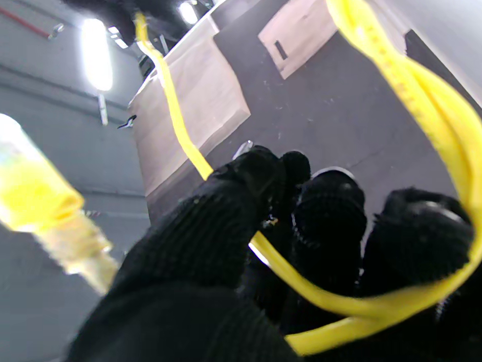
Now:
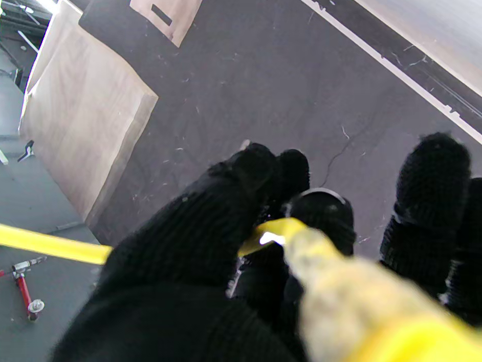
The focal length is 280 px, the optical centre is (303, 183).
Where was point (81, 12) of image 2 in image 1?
[217, 30]
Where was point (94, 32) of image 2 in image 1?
[221, 48]
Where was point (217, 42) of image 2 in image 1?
[319, 85]
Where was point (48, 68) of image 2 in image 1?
[174, 64]
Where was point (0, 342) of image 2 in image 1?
[33, 271]
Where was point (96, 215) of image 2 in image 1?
[157, 195]
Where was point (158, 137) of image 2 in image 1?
[236, 148]
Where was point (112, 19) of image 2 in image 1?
[239, 42]
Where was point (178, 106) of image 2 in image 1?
[264, 127]
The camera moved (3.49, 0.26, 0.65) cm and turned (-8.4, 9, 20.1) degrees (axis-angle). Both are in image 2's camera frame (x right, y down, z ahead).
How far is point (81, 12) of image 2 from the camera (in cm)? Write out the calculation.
In image 1: (217, 30)
Lens distortion: too large to triangulate
Depth: about 88.3 cm
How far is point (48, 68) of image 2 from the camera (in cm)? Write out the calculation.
In image 1: (174, 64)
Lens distortion: too large to triangulate
Depth: about 99.9 cm
